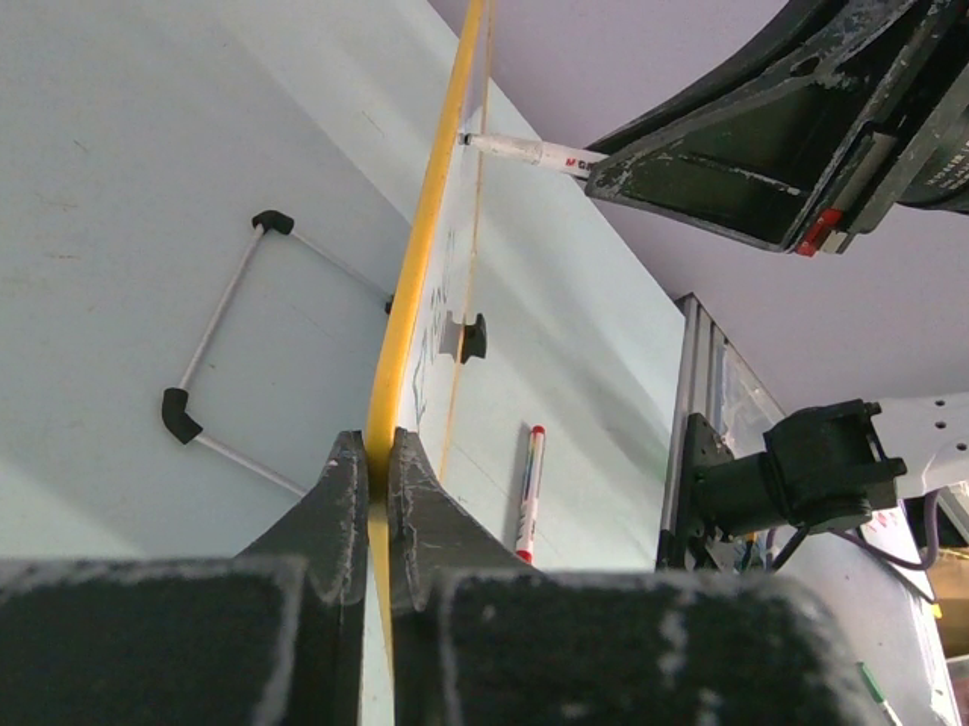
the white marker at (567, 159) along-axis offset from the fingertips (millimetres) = 149
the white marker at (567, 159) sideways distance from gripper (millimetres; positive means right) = +73
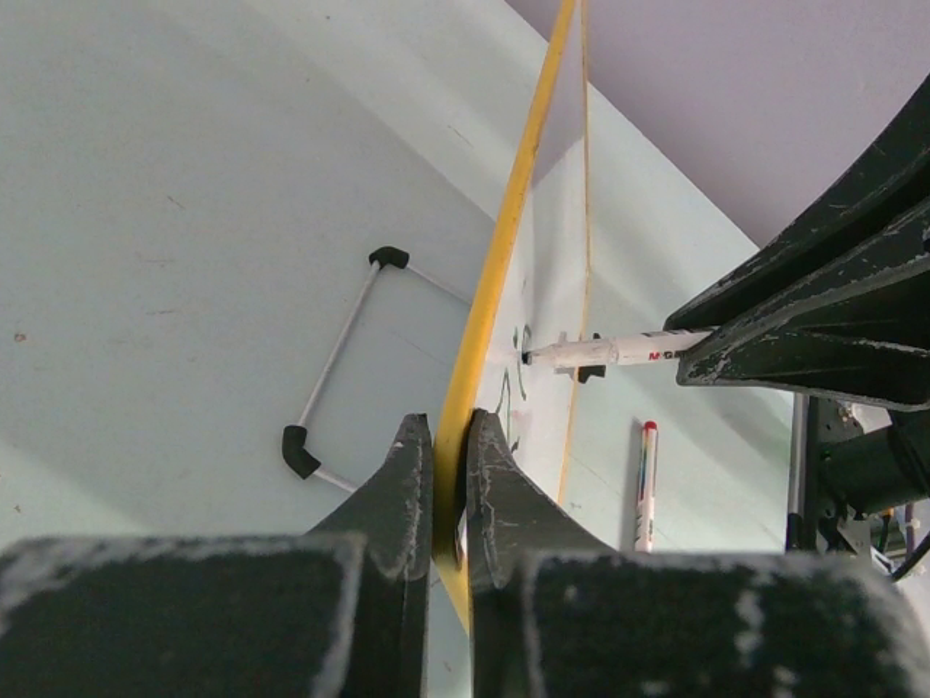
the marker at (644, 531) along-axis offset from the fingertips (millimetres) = 83
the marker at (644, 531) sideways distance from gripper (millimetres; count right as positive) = +115
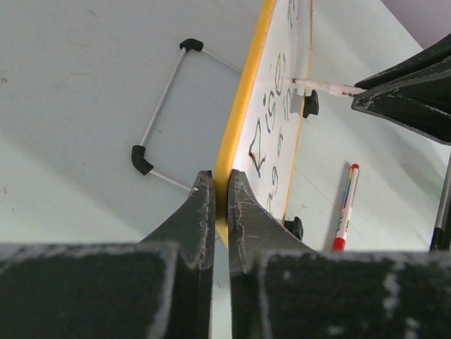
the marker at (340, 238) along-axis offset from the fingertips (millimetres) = 83
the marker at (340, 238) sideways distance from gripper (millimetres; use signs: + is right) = +119
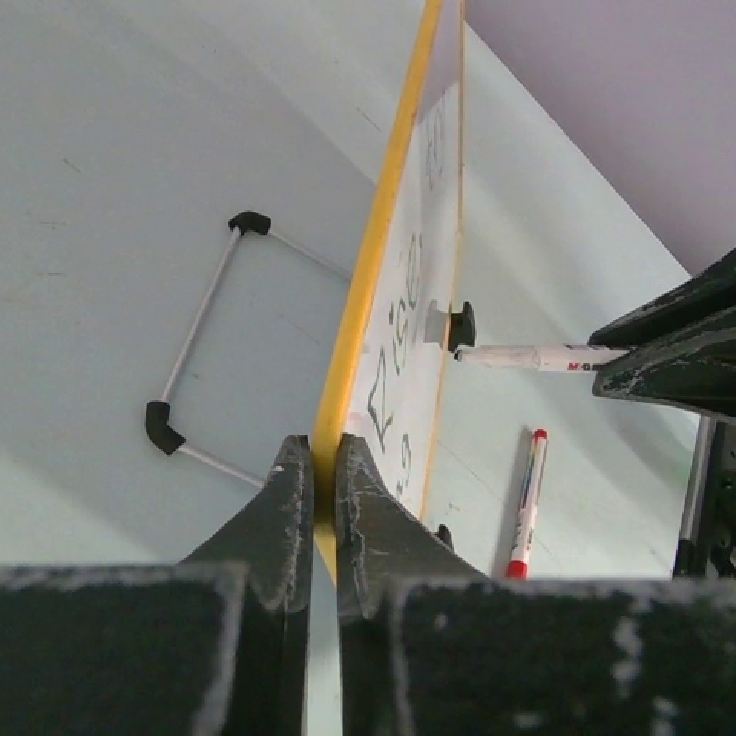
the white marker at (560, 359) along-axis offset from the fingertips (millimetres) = 77
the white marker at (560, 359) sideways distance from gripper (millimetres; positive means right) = +84
